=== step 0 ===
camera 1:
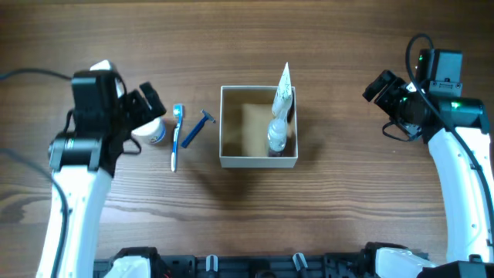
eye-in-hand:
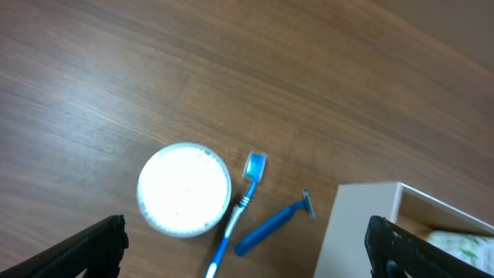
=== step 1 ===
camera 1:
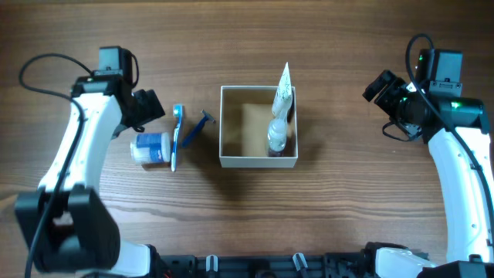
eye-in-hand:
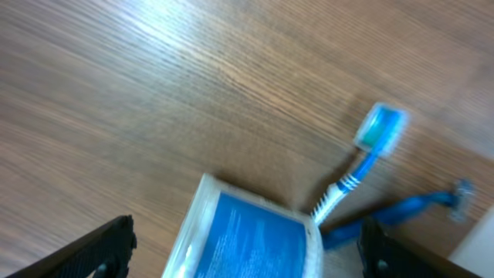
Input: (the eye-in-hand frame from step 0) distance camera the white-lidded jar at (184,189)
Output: around 8.8 in
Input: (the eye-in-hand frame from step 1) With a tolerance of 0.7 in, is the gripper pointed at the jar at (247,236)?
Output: no
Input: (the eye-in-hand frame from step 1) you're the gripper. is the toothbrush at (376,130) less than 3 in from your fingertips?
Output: no
